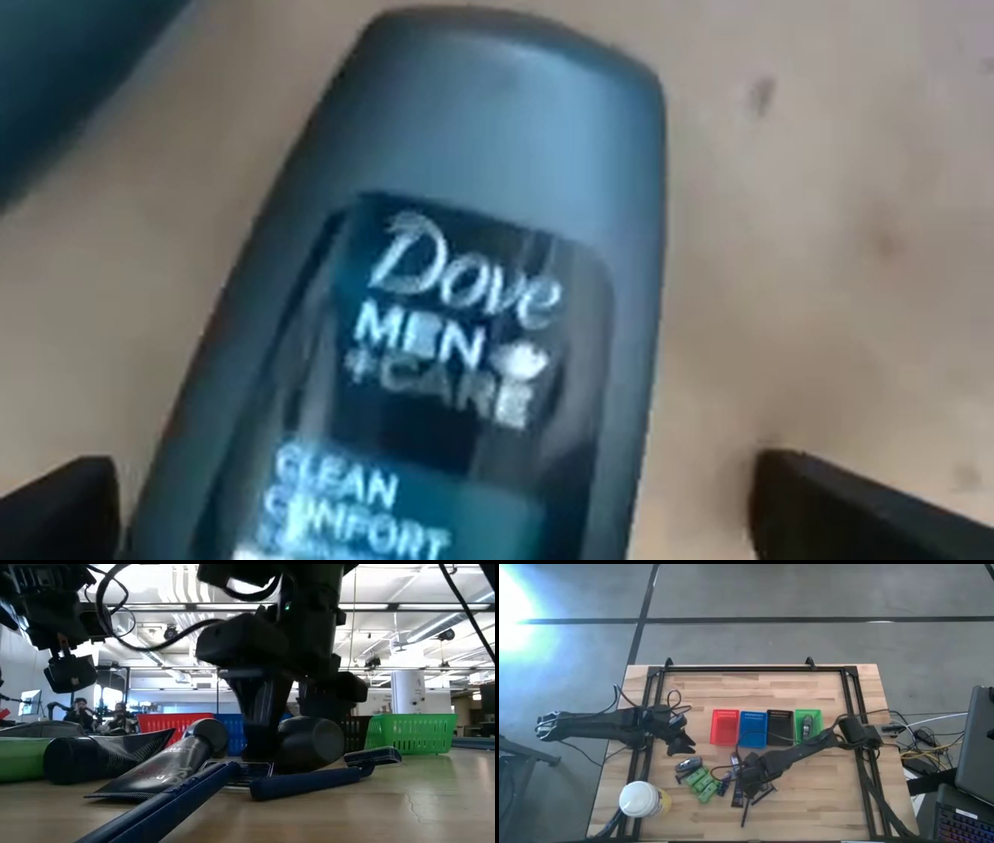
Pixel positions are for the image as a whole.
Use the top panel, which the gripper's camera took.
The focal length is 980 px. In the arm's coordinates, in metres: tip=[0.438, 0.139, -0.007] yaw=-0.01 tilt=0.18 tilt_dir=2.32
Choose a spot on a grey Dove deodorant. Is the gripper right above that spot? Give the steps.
Grey Dove deodorant: pixel (385, 456)
Where the gripper would land: (463, 514)
Error right in the image ≈ -0.006 m
Error up in the image ≈ 0.014 m
Image right, in the arm's axes = (cos(yaw), sin(yaw)) = (cos(-0.01), sin(-0.01)) = (1.000, -0.010)
Image up, in the arm's axes = (-sin(yaw), cos(yaw)) = (0.010, 1.000)
Move = error right · image right + error up · image up = -0.006 · (1.000, -0.010) + 0.014 · (0.010, 1.000) = (-0.006, 0.014) m
Goal = tip + move = (0.438, 0.139) + (-0.006, 0.014) = (0.432, 0.153) m
Length of the move = √((-0.006)² + 0.014²) = 0.015 m
Lined up (within 0.02 m)? 0.015 < 0.02, so yes
